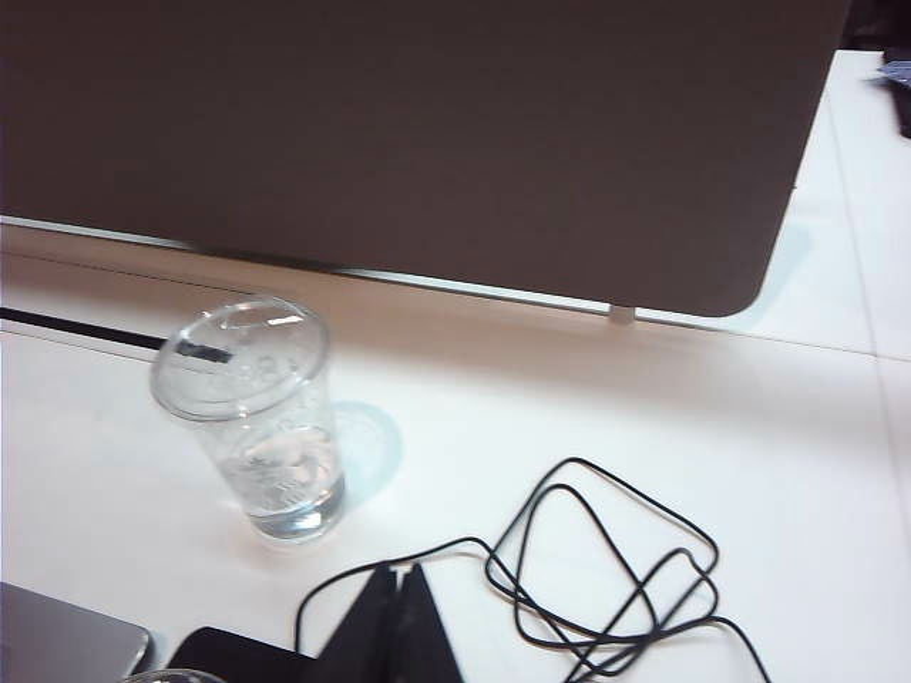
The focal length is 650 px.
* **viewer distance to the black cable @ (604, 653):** 0.365 meters
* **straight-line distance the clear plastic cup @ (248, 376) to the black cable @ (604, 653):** 0.249 meters
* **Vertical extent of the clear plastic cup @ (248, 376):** 0.150 meters
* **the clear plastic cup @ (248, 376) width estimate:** 0.079 meters
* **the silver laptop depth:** 0.369 meters
